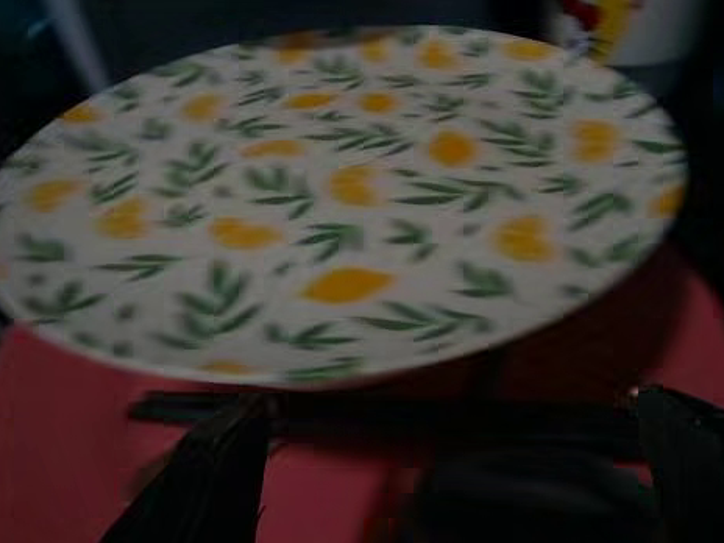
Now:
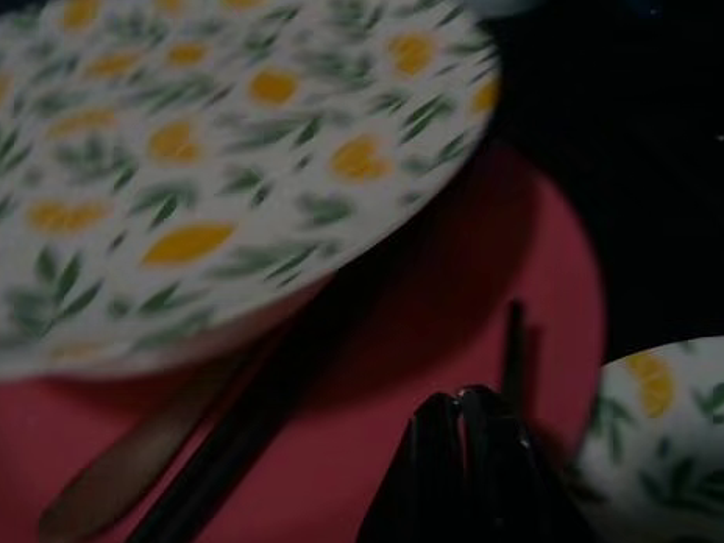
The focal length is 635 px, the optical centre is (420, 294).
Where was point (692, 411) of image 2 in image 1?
out of view
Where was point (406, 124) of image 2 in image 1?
[578, 211]
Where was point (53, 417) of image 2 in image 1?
hidden
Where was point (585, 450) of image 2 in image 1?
out of view
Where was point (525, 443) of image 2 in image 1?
on the gripper
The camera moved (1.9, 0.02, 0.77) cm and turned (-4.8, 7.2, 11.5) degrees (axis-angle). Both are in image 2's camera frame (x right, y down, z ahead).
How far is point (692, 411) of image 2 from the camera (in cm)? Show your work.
In image 1: out of view, so can't triangulate
Estimated depth ≈ 16.5 cm
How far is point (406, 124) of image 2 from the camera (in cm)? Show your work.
In image 1: (578, 211)
Lens distortion: small
Corrected for the turn = (578, 211) rotated by (4.8, -7.2, -11.5) degrees = (473, 137)
Parallax in x = 473 - 406 = 67 px
Pixels from centre = 473 - 420 = 53 px
Depth = (focal length · move right - pixels from centre · move ahead) / parallax = (635 · 1.9 - 53 · 0.77) / 67 = (1206.5 - 40.81) / 67 = 1165.69 / 67 = 17.4 cm
